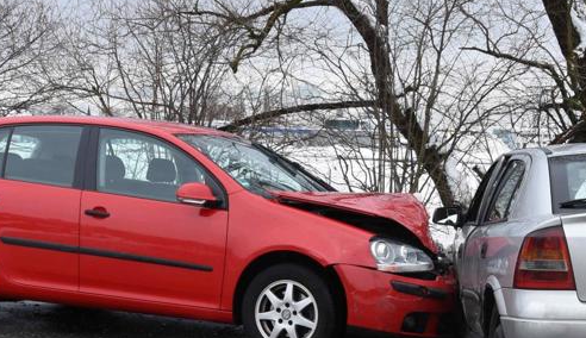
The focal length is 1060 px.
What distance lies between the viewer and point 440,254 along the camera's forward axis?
723 cm

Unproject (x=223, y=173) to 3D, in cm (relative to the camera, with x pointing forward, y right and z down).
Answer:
(697, -46, 3)

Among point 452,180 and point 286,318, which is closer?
point 286,318

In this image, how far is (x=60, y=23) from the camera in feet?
71.8

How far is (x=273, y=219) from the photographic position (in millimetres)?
6632

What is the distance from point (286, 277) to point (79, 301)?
5.21ft

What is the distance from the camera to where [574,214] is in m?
5.20

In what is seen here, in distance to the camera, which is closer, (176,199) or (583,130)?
(176,199)

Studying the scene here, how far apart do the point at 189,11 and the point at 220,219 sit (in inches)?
429

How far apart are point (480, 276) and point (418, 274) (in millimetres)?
669

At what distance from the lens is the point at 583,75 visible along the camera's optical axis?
14614 mm

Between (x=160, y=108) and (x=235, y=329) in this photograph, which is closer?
(x=235, y=329)

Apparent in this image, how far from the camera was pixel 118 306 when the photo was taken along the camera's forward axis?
280 inches

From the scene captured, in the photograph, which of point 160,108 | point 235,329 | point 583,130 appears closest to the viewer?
point 235,329

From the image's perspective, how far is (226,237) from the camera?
6717 millimetres

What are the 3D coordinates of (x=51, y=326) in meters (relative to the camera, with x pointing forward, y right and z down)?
(7.91, -1.80, 1.18)

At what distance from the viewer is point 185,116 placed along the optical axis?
17.1 meters

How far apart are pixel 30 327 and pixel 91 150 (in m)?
1.50

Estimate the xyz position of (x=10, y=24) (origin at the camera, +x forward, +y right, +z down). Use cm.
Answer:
(2269, -603, -308)

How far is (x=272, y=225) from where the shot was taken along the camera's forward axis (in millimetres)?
6611

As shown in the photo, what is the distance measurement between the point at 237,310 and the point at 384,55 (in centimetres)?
837

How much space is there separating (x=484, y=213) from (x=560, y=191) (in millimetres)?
1308

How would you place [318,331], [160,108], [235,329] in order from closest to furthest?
[318,331]
[235,329]
[160,108]
